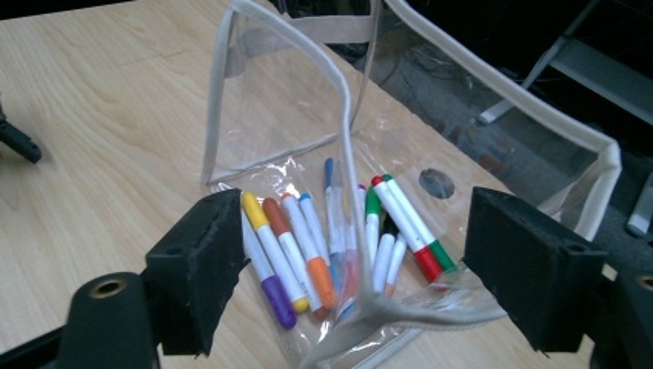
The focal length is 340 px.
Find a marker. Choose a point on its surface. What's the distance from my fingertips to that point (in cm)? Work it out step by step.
Where the fingertips would meet: at (352, 204), depth ~ 11.2 cm
Marker: at (257, 219), depth ~ 33.4 cm
Forward = object depth - fingertip depth = 33.4 - 11.2 = 22.2 cm
Right of the fingertips ~ -7.7 cm
Down from the fingertips ~ 2.8 cm
Distance = sqrt(forward**2 + right**2 + down**2) = sqrt(22.2**2 + (-7.7)**2 + 2.8**2) = 23.7 cm
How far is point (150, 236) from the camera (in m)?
0.318
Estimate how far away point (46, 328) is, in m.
0.258
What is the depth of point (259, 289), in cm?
30.9
